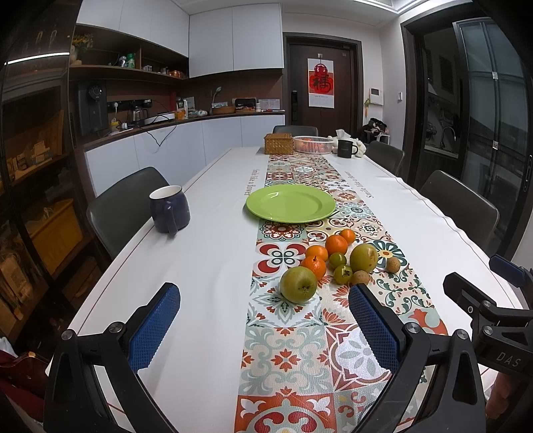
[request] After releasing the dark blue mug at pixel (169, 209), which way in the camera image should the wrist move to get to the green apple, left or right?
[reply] Right
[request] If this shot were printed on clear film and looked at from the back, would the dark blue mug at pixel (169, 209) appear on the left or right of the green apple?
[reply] Right
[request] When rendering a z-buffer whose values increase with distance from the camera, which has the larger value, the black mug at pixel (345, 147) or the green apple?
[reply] The black mug
